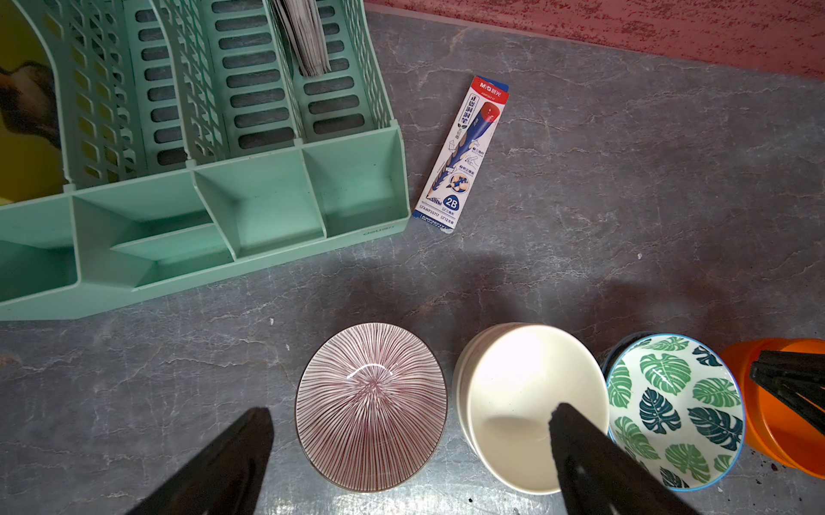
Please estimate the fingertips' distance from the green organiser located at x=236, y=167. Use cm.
22.2 centimetres.
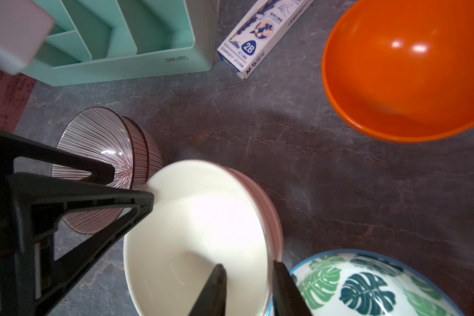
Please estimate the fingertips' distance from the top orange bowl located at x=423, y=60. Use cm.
20.3 centimetres.
